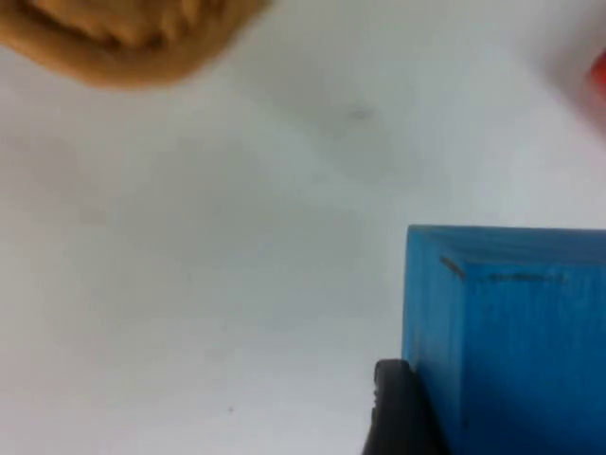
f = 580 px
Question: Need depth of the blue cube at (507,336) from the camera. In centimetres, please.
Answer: About 7.6 cm.

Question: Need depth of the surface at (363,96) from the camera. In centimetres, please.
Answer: About 19.6 cm.

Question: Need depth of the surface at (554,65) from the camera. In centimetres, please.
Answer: About 19.6 cm.

